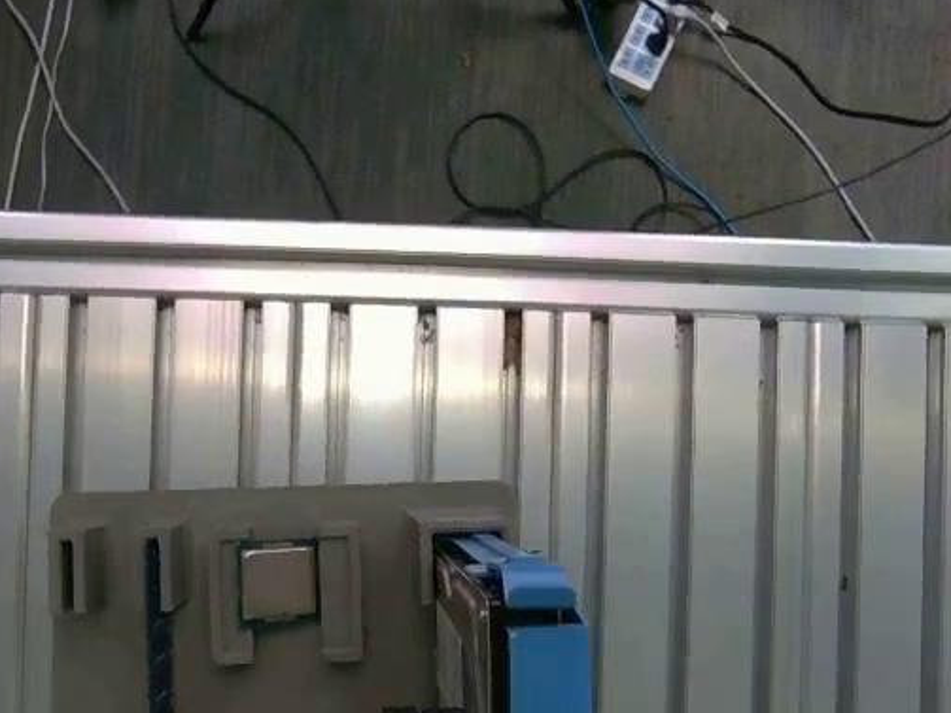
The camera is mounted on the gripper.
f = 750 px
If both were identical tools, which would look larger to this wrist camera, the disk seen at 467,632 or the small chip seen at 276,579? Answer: the disk
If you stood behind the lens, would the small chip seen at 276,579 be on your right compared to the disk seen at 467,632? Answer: no
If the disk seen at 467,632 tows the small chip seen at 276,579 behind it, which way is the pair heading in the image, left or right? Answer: right
